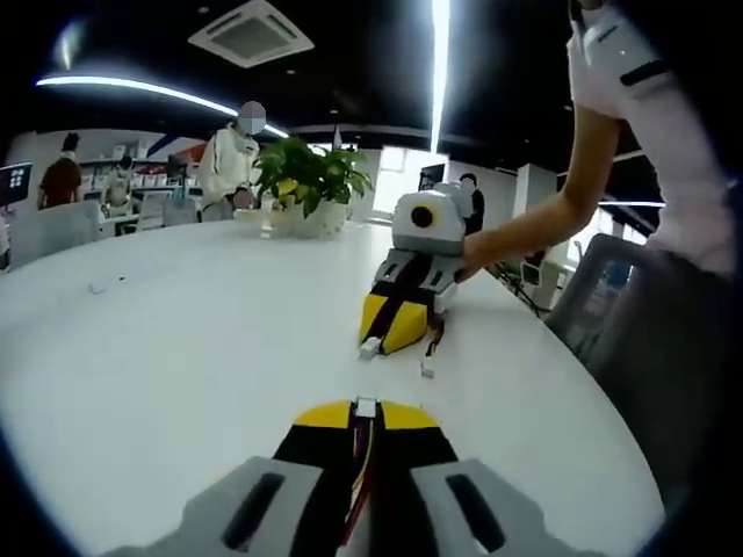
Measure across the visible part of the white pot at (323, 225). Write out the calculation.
True size ≈ 16.4 cm
Edges: (290, 219), (345, 219)
Apparent size = 345 - 290 = 55 px
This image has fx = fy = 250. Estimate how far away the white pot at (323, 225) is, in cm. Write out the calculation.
Depth = focal length × true size / apparent size = 250 × 16.4 / 55 = 74.5 cm
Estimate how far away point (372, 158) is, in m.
5.005
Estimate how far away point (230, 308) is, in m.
0.218
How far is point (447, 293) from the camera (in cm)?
21.8
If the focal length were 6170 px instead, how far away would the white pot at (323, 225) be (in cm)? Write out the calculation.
Depth = focal length × true size / apparent size = 6170 × 16.4 / 55 = 1839.8 cm
